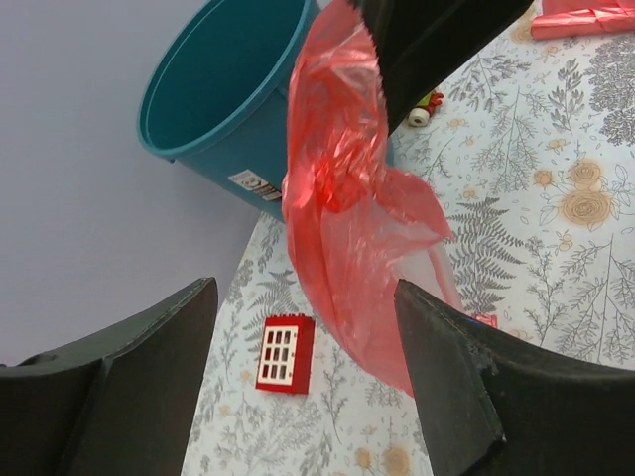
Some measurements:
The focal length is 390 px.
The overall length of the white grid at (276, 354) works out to 7.3 centimetres.
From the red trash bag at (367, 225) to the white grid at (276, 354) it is 39.3 centimetres.
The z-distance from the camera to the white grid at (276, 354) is 50.9 centimetres.
